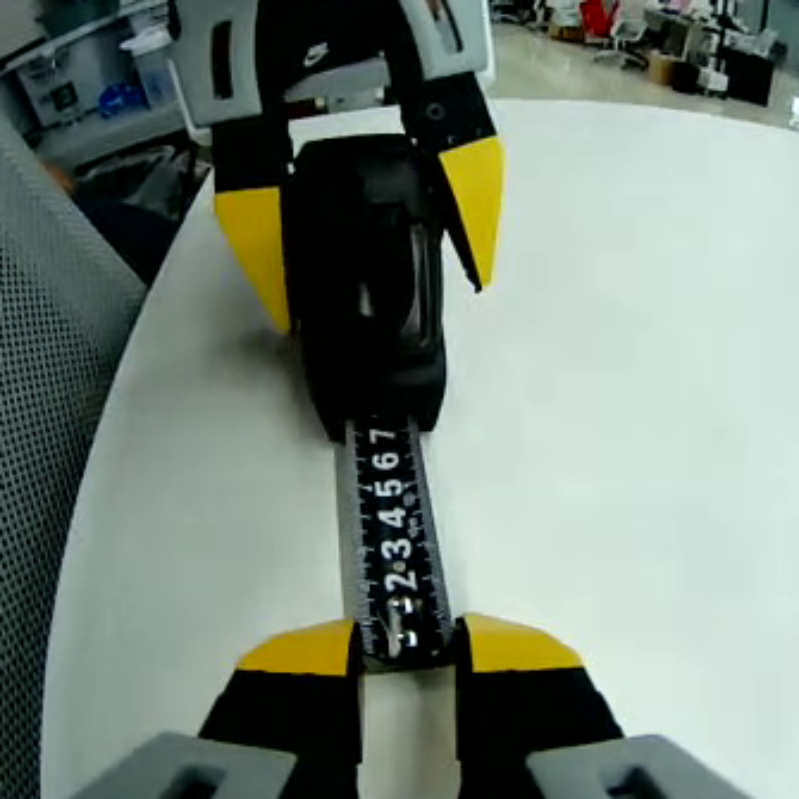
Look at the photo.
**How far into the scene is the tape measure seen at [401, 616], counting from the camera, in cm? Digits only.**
11.9

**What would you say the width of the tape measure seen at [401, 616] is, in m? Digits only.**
0.024

